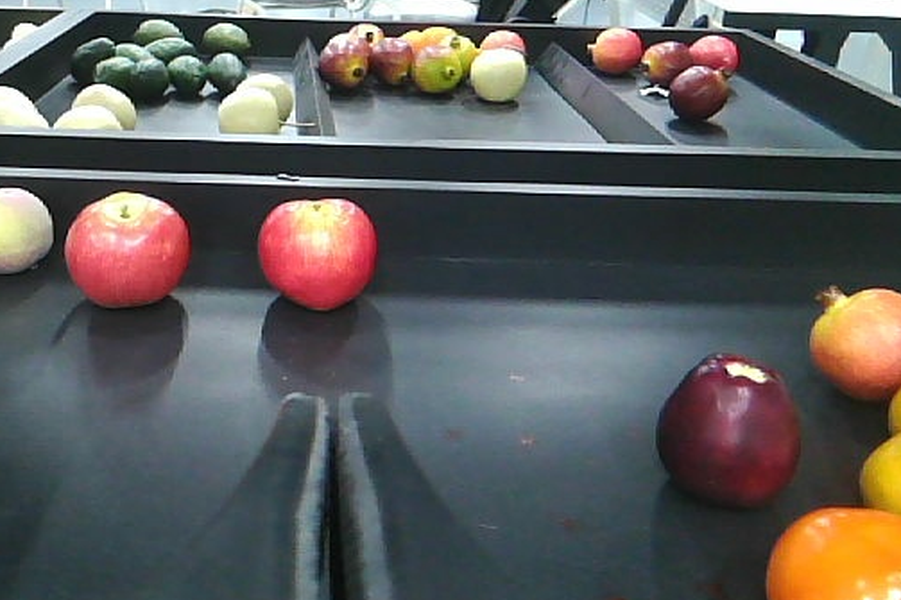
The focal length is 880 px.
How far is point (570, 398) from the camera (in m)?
0.627
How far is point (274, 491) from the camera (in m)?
0.089
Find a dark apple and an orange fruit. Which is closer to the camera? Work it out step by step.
Dark apple: pixel (729, 430), depth ≈ 49.3 cm
Orange fruit: pixel (842, 577), depth ≈ 39.5 cm
Compare the depths: 39.5 < 49.3
Closer: orange fruit
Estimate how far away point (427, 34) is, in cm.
147.8
